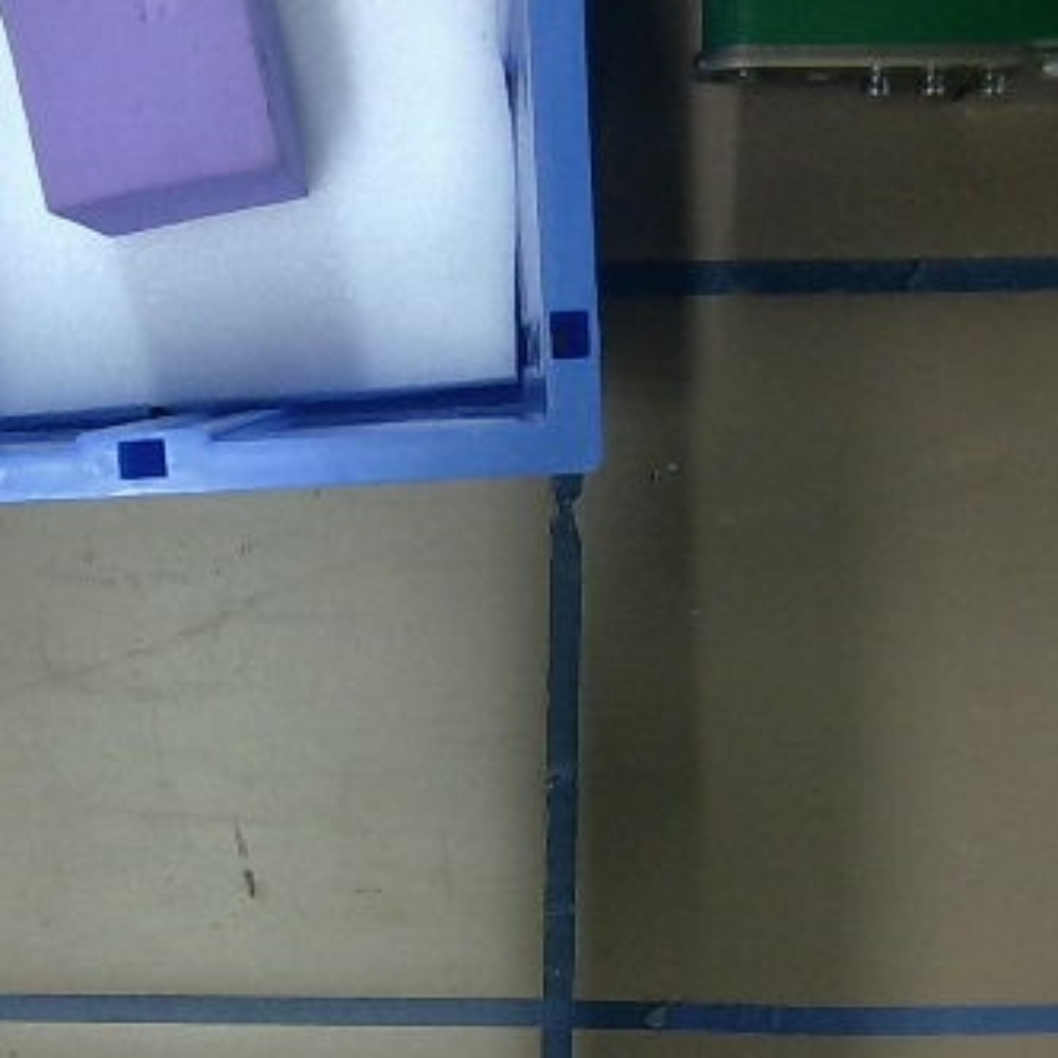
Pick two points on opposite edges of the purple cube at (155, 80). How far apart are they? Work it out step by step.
Real size ≈ 6.7 cm
Edge pixels: (27, 112), (283, 50)
Size in pixels = √((283 − 27)² + (112 − 50)²) = 263 px
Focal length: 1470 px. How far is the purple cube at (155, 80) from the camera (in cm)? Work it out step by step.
Distance = focal length × real size ÷ size in pixels = 1470 × 6.7 ÷ 263 = 37.4 cm
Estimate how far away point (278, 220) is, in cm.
41.1
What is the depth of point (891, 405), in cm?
44.5
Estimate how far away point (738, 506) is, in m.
0.45
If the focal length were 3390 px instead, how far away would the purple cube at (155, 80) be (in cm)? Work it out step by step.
Distance = focal length × real size ÷ size in pixels = 3390 × 6.7 ÷ 263 = 86.4 cm
